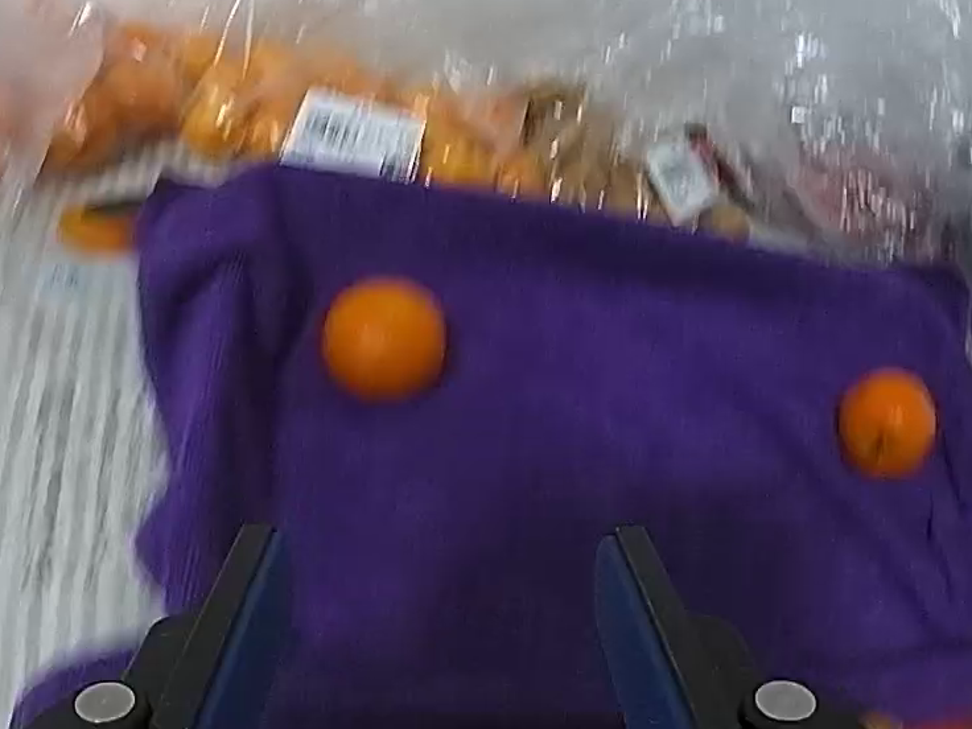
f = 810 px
Q1. Imagine arms parked at each side of the frame. Which arm, right or left, would need to stretch more to reach the purple towel at (658,379)?
A) left
B) right
A1. A

Q2. If the arm reached for the image centre instead of the purple towel at (658,379), which way would it be off from the purple towel at (658,379), left or right?
A) right
B) left
A2. B

